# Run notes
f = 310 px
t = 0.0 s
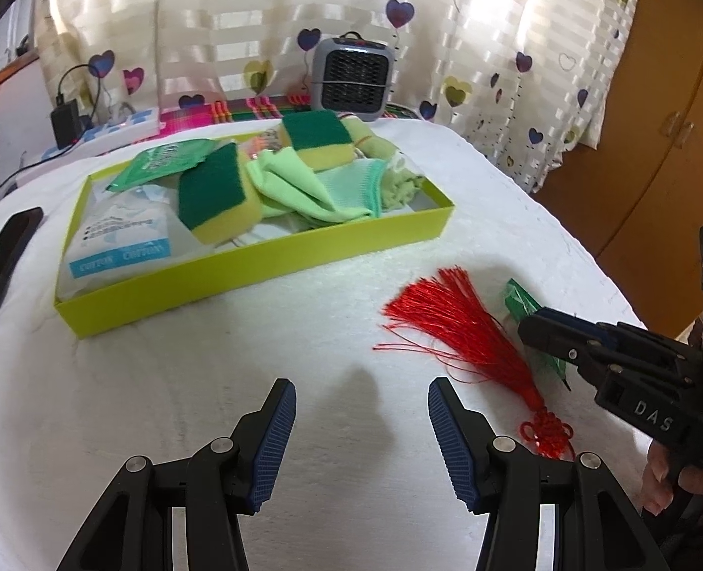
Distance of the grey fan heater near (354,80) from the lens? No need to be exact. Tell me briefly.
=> Somewhere near 375 millimetres.
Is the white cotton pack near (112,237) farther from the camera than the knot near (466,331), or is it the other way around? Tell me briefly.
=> The knot, it's more distant.
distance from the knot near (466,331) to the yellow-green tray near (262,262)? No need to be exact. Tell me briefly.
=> Estimated: 135 millimetres.
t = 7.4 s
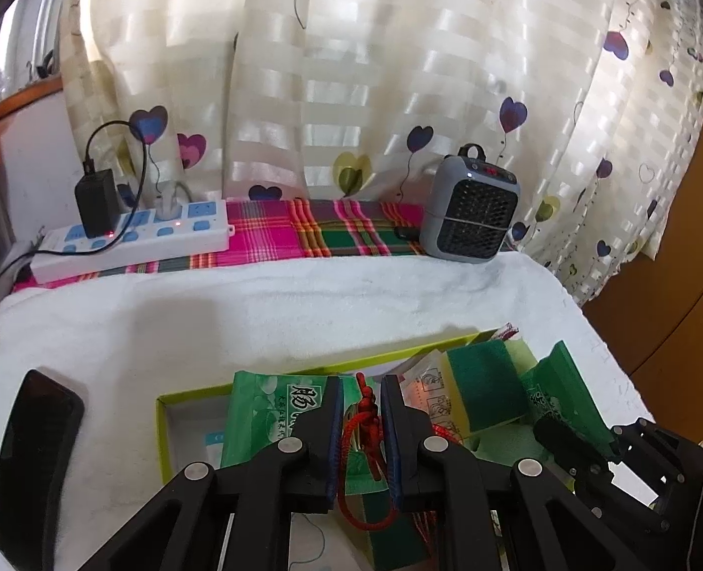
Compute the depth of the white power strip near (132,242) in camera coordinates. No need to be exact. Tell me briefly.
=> Maybe 258 millimetres.
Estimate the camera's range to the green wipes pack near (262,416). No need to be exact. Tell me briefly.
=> Somewhere near 140 millimetres.
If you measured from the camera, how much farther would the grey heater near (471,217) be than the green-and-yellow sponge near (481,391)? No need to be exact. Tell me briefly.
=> I'd say 175 millimetres.
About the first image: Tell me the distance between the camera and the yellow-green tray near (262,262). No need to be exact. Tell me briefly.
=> Somewhere near 170 millimetres.
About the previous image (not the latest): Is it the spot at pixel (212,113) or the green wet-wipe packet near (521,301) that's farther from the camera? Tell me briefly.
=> That would be the spot at pixel (212,113).
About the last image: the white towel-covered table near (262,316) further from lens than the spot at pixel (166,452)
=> yes
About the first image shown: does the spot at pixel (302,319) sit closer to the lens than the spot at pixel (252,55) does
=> yes
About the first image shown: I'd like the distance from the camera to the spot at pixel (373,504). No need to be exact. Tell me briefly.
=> Looks like 115 millimetres.
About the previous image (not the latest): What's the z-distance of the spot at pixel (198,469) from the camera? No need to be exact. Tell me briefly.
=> Roughly 61 millimetres.
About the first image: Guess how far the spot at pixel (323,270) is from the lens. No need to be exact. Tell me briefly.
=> Approximately 203 millimetres.
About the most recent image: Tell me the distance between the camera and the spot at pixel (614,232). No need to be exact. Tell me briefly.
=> About 610 millimetres.
